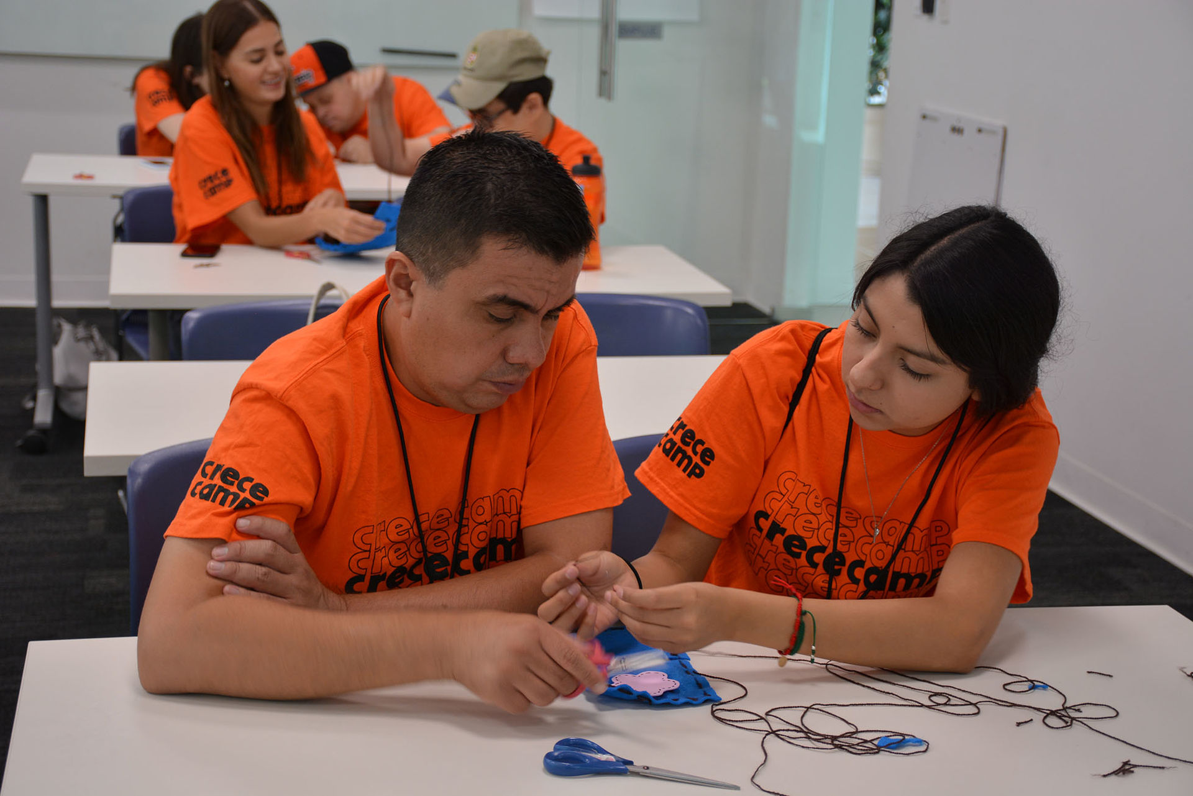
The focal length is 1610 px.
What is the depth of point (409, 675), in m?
1.647
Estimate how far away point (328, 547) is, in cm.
183.8
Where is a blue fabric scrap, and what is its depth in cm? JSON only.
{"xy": [671, 668], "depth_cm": 174.5}
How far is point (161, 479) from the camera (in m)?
1.931
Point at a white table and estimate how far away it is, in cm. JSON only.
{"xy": [207, 395], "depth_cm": 246.1}
